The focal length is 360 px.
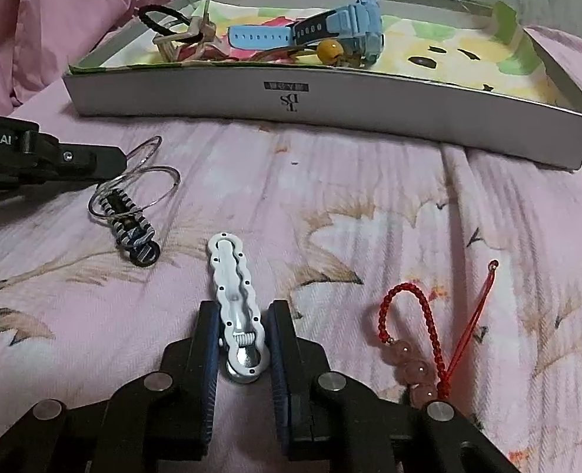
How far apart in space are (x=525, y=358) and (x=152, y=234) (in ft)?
0.460

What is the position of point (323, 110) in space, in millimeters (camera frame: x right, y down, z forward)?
(18, -64, 179)

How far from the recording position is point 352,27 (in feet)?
0.668

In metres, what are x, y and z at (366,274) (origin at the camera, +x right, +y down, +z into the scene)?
(0.027, 0.013, 0.126)

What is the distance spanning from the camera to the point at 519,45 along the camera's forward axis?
0.242 metres

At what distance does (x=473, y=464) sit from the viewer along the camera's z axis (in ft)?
0.176

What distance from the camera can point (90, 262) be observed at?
123mm

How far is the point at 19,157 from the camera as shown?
0.111 meters

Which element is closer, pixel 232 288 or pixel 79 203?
pixel 232 288

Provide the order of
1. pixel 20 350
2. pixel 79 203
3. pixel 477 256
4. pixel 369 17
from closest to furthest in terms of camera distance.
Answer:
pixel 20 350, pixel 477 256, pixel 79 203, pixel 369 17

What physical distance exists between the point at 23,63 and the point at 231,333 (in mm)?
654

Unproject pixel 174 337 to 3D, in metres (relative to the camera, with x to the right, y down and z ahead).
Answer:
(-0.036, 0.032, 0.106)

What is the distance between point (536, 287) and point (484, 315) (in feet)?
0.098

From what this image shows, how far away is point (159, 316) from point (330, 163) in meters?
0.103

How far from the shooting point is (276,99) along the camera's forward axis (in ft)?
0.588

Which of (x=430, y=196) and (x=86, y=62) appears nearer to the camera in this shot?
(x=430, y=196)

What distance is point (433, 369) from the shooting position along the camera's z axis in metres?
0.099

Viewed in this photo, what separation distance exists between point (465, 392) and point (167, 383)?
0.266 feet

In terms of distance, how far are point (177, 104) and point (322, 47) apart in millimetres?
102

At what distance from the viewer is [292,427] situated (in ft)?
0.217

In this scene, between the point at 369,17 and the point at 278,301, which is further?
the point at 369,17

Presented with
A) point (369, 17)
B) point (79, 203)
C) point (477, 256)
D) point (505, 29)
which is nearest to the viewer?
point (477, 256)

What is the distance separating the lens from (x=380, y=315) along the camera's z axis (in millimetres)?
112
